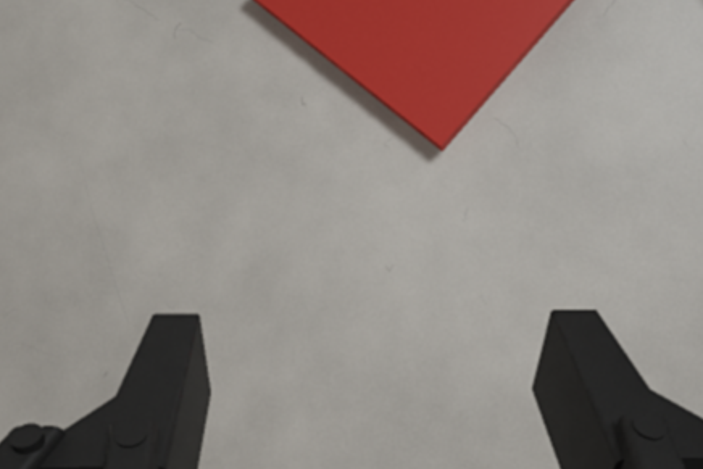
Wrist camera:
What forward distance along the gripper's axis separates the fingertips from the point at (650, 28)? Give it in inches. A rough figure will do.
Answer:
5
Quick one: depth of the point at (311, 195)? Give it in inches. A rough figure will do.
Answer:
10
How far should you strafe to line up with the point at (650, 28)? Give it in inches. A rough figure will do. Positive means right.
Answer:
4
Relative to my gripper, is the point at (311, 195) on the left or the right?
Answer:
left
